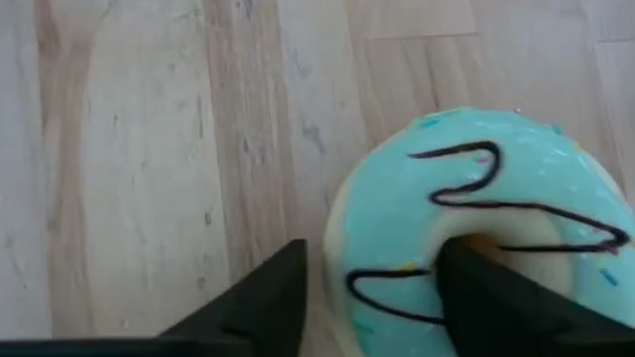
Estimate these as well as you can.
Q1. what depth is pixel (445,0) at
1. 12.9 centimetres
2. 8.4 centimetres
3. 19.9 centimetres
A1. 1

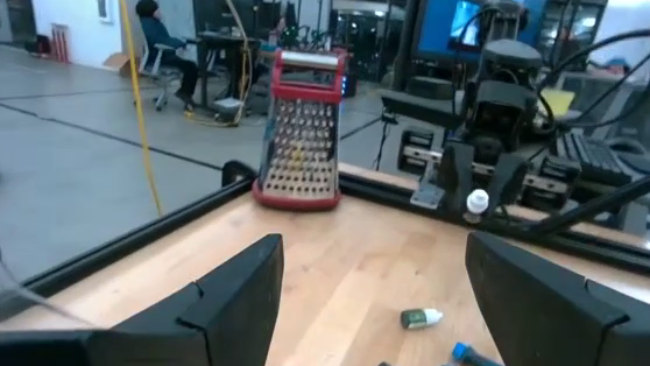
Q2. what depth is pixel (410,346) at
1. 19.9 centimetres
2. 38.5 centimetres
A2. 2

